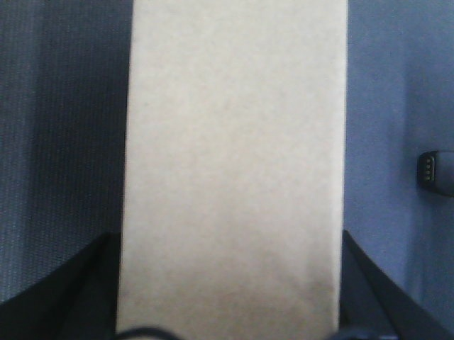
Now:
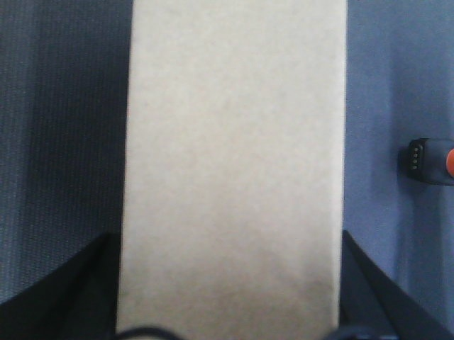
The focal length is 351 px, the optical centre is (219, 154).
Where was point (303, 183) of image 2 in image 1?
[301, 181]
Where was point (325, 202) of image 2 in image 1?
[323, 201]
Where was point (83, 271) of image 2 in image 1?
on the gripper
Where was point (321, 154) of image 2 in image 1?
[319, 153]
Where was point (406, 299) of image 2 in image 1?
on the gripper
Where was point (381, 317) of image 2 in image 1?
on the gripper
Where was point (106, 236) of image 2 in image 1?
on the gripper
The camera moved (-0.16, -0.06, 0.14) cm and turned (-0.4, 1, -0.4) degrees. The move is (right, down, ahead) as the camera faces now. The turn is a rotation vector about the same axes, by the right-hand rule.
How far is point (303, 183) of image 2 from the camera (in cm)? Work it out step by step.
Same point in image 1: (301, 181)
Lens distortion: small
Corrected for the turn = (301, 181) rotated by (0.4, -1, 0.4) degrees = (294, 179)
Parallax in x = 294 - 303 = -9 px, too small to triangulate
Depth ≈ 8.0 cm
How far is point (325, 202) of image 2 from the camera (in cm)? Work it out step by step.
Same point in image 1: (323, 201)
Lens distortion: small
Corrected for the turn = (323, 201) rotated by (0.4, -1, 0.4) degrees = (316, 199)
Parallax in x = 316 - 325 = -9 px, too small to triangulate
Depth ≈ 8.0 cm
